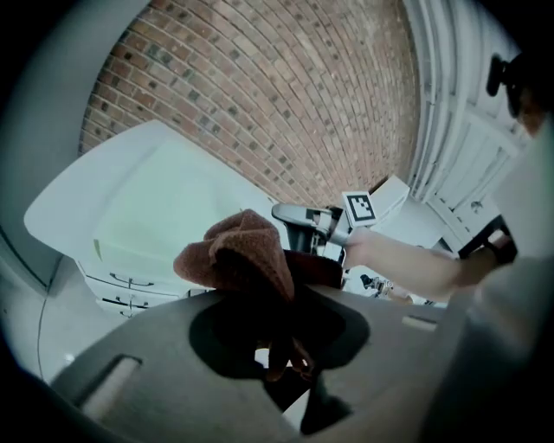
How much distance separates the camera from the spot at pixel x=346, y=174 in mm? roughly 1048 mm
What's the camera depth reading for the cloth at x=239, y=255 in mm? roughly 72 mm
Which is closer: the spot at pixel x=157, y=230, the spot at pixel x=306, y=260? the spot at pixel x=306, y=260
